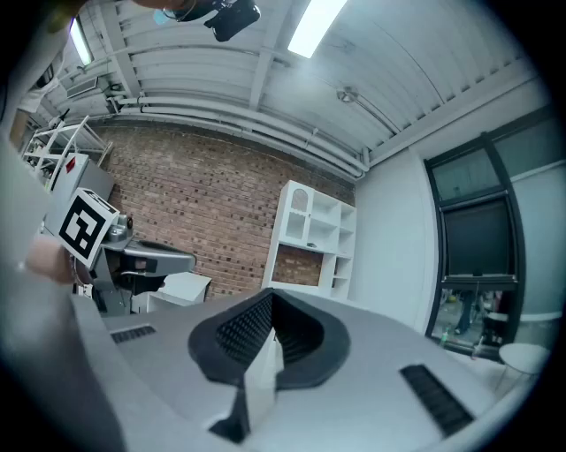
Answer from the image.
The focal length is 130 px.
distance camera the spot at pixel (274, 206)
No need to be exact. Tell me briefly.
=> Estimated at 1.6 metres.
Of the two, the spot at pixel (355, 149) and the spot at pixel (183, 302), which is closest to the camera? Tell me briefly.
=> The spot at pixel (183, 302), by the look of it.
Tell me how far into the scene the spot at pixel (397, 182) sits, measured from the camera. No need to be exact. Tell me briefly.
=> Looks like 1.3 metres.
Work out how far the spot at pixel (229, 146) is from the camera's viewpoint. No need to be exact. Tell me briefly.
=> 1.5 metres, roughly.
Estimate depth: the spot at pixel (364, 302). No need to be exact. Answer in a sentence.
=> I'd estimate 1.3 metres.
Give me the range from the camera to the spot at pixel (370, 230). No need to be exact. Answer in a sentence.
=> I'd estimate 1.6 metres.
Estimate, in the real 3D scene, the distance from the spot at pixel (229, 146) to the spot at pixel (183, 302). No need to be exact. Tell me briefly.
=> Around 1.7 metres, point to point.
